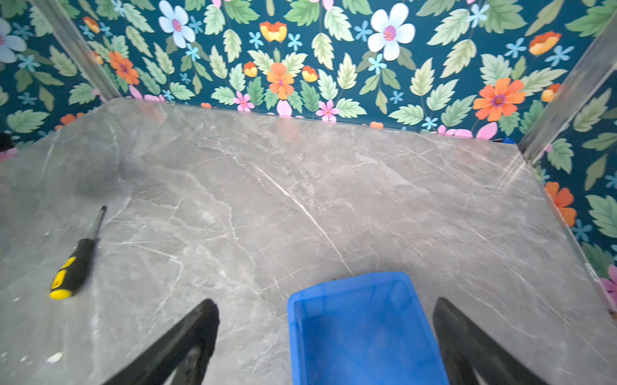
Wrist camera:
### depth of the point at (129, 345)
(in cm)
25

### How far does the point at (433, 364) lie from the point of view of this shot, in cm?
19

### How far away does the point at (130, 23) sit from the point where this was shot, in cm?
53

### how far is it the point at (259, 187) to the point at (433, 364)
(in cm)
34

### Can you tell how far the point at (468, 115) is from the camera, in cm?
48

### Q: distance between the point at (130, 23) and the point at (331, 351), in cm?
79

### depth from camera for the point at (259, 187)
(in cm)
41

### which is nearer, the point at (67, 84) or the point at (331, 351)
point at (331, 351)

